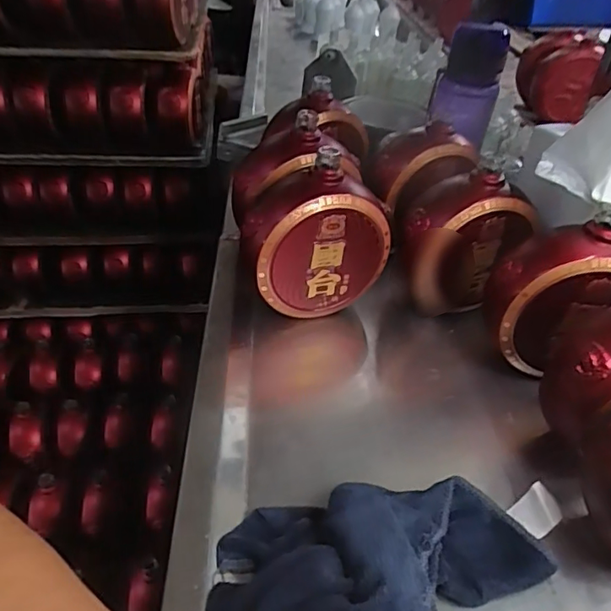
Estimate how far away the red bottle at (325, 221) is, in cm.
50.2
